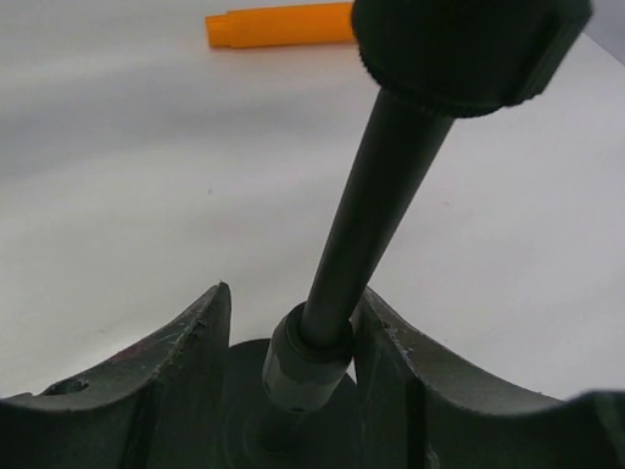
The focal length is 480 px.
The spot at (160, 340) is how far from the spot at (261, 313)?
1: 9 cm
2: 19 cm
2
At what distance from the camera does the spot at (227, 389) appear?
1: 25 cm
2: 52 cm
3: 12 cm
1
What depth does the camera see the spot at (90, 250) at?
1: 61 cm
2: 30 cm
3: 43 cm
2
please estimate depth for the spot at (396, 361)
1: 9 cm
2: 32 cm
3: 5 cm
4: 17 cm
1
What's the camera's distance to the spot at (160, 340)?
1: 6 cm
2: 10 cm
2
